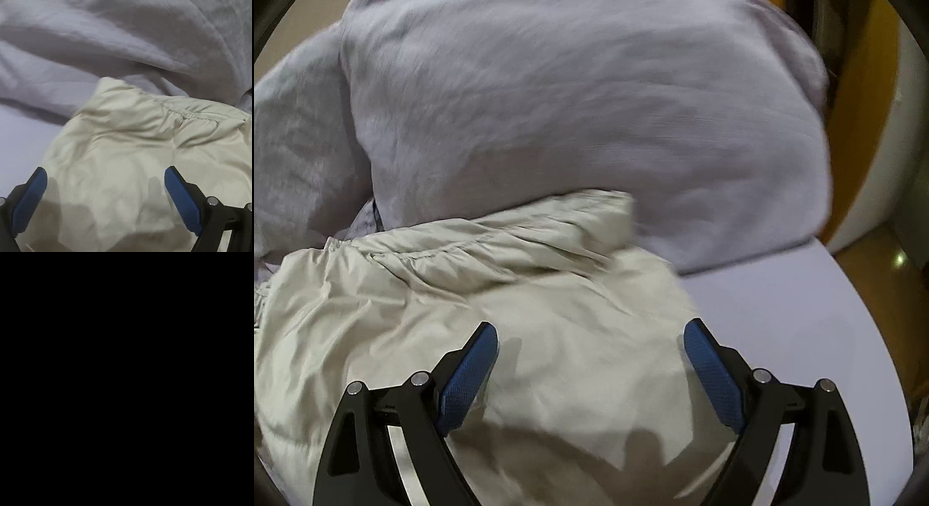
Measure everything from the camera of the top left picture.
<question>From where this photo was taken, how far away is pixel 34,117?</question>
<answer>0.216 meters</answer>
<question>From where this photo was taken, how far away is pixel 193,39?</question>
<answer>0.166 meters</answer>
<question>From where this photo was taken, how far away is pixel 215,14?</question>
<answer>0.133 meters</answer>
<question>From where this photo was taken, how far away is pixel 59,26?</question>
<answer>0.163 meters</answer>
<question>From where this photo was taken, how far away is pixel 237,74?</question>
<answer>0.185 meters</answer>
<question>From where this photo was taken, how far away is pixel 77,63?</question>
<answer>0.191 meters</answer>
